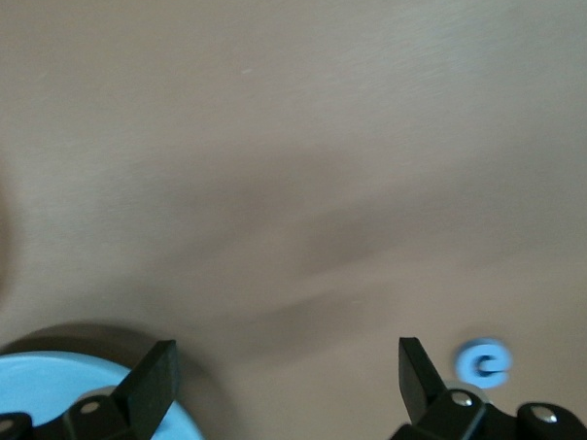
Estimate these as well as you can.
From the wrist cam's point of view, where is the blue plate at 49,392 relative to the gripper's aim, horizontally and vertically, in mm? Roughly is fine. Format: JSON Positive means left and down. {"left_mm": 156, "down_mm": 65}
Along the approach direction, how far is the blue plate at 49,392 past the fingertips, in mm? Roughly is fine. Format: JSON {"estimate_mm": 67}
